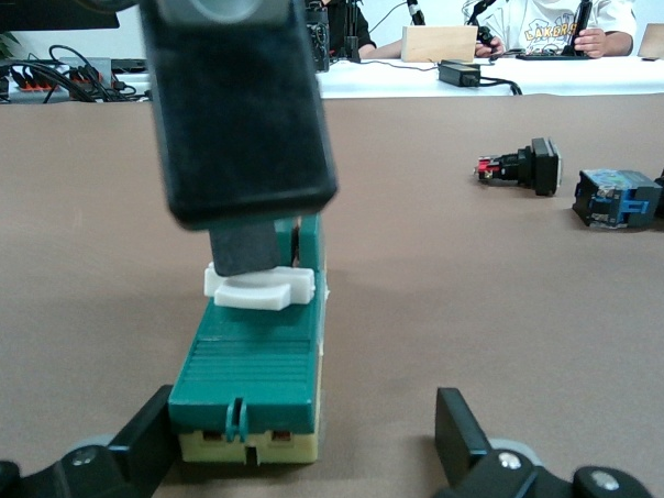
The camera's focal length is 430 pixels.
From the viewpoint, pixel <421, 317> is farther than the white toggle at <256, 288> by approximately 51 millimetres.
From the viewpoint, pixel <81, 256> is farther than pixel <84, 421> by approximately 103 millimetres.
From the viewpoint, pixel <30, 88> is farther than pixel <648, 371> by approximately 552 millimetres.
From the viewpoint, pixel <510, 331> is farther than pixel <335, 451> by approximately 52 millimetres.
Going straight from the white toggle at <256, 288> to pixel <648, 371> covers 161 millimetres.
